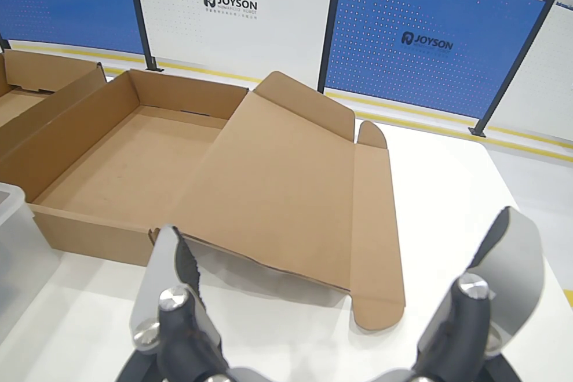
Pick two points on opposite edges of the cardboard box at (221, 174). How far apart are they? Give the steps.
Actual span: about 48.0 cm
Edge pixels: (41, 127), (395, 219)
Span in pixels = sqrt((395 - 41)^2 + (219 - 127)^2) = 366 px
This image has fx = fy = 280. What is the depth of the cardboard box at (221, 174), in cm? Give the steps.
Depth = focal length * actual span / span in pixels = 280 * 48.0 / 366 = 36.7 cm
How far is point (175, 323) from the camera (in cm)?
7.4
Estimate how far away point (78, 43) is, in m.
2.243
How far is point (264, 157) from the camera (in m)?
0.373
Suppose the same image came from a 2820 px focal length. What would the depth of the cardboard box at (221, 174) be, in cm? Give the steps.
Depth = focal length * actual span / span in pixels = 2820 * 48.0 / 366 = 369.8 cm
